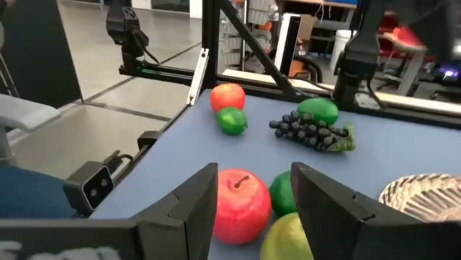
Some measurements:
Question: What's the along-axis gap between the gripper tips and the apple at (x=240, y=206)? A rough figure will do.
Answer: 10 cm

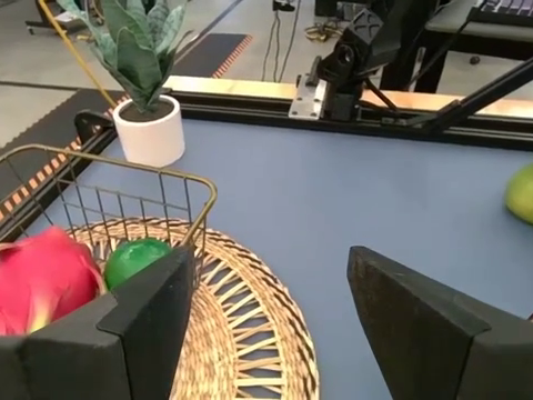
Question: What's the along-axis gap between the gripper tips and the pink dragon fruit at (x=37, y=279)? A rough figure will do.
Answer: 14 cm

